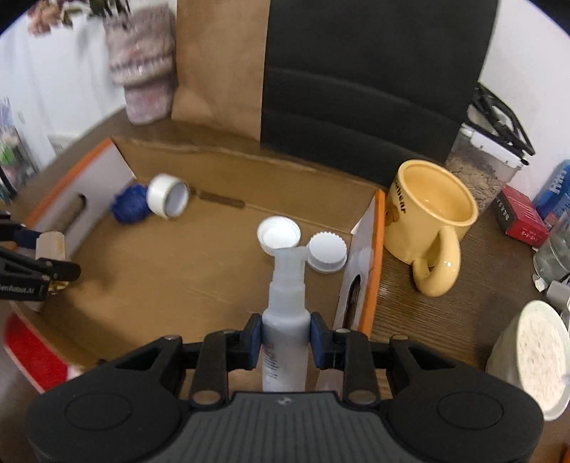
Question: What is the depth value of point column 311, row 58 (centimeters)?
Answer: 24.9 cm from the camera.

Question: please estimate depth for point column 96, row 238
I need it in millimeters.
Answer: Roughly 258 mm.

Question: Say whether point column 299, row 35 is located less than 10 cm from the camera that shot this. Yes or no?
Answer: No

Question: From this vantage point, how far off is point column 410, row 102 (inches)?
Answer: 9.5 in from the camera.

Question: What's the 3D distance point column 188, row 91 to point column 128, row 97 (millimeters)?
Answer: Roughly 129 mm.

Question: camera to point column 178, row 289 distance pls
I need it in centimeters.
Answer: About 23.3 cm.

